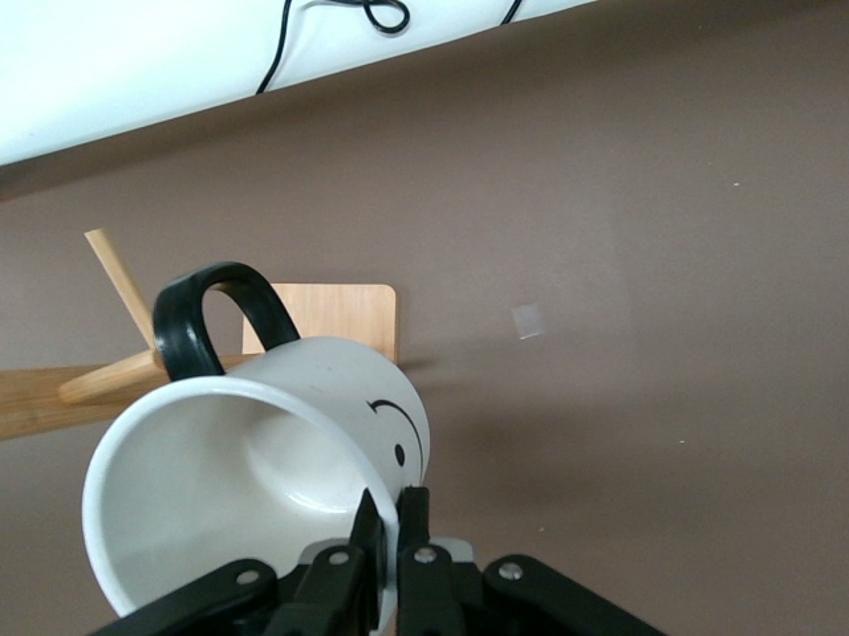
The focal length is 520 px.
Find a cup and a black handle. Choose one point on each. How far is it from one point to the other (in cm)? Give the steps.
Cup: at (252, 463), depth: about 21.7 cm
Black handle: at (181, 334), depth: about 14.8 cm
Gap across the image: about 5.6 cm
Depth gap = 21.7 - 14.8 = 6.9 cm
Total distance = sqrt(gap across the image^2 + depth gap^2) = sqrt(5.6^2 + 6.9^2) = 8.9 cm
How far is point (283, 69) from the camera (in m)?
0.533
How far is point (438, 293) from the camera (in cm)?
49.5
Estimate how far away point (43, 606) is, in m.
0.576
